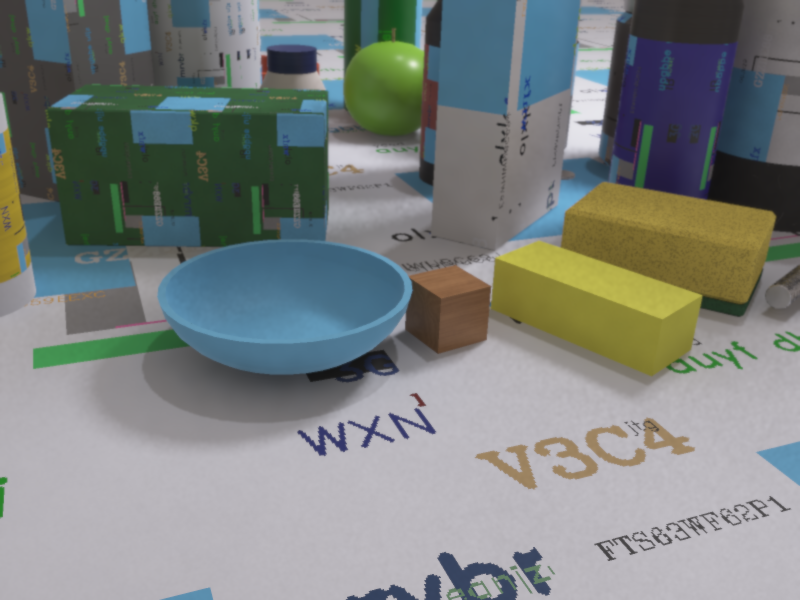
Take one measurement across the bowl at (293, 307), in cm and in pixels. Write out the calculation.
Actual size ~ 9.2 cm
Opposite edges: (160, 307), (407, 307)
Apparent size = 407 - 160 = 247 px
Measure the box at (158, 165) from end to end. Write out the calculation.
Actual size ~ 13.6 cm
Opposite edges: (54, 164), (328, 168)
Apparent size = sqrt((328 - 54)**2 + (168 - 164)**2) = 274 px
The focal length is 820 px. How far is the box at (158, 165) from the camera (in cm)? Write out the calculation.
Depth = focal length * actual size / apparent size = 820 * 13.6 / 274 = 40.7 cm
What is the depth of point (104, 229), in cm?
42.6
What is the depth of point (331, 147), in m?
0.624
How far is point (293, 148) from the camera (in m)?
0.412
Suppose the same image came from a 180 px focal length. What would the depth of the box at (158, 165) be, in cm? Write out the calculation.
Depth = focal length * actual size / apparent size = 180 * 13.6 / 274 = 8.9 cm
